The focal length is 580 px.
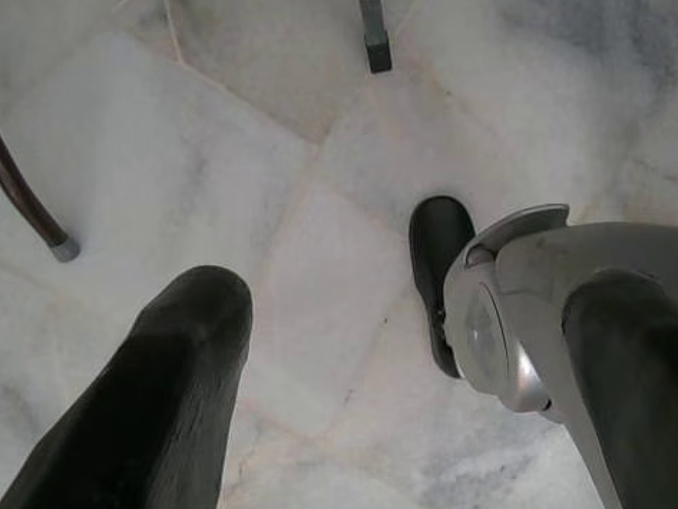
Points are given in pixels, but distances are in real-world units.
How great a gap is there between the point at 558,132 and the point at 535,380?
398 mm

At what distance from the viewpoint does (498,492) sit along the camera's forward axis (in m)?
0.63

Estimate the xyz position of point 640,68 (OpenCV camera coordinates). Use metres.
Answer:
(0.308, -0.191, 0.579)

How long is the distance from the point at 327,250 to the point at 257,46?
8.64 inches

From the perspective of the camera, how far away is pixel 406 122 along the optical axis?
1.956 ft

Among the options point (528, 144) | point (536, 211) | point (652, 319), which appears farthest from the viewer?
point (528, 144)

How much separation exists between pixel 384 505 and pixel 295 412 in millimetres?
148

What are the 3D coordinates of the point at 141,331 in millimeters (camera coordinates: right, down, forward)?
(-26, 10, 77)

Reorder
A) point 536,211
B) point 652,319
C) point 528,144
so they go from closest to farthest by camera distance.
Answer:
point 652,319, point 536,211, point 528,144

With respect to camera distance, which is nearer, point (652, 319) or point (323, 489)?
point (652, 319)

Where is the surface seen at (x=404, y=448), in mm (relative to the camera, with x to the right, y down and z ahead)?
(74, 216, 633)

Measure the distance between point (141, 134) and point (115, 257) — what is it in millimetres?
134

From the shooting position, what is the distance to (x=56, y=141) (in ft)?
2.03

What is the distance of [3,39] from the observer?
2.001ft

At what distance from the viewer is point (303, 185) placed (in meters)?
0.61

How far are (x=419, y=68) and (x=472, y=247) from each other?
12.79 inches

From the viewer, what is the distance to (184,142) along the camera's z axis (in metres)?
0.61

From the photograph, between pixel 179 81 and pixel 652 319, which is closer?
pixel 652 319

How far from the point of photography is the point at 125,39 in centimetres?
60.4

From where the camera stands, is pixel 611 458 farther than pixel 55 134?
No

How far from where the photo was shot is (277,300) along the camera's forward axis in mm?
625

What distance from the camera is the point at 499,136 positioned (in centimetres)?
59.3

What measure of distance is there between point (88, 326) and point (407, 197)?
0.38 m
